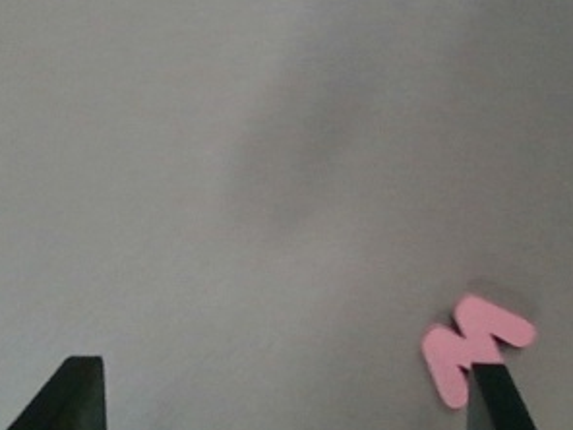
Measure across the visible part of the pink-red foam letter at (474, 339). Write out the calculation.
Actual span ≈ 3.3 cm
Endpoints: (432, 380), (508, 308)
Span in the image = √((508 − 432)² + (380 − 308)²) = 105 px
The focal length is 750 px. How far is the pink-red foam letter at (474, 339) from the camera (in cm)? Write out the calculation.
Depth = focal length × actual span / span in the image = 750 × 3.3 / 105 = 23.6 cm
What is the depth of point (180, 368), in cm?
23.9
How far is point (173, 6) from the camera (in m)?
0.242
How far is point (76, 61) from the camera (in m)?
0.242
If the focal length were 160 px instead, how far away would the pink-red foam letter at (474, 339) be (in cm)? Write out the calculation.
Depth = focal length × actual span / span in the image = 160 × 3.3 / 105 = 5.0 cm
